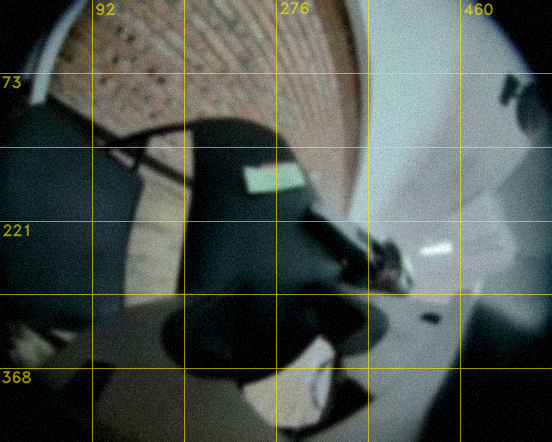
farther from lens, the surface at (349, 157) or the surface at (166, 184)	The surface at (349, 157).
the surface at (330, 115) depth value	700 mm.
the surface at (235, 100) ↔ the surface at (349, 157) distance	1127 mm.
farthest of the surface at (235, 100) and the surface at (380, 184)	The surface at (380, 184).
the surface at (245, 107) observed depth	552 mm.
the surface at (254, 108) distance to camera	570 mm.
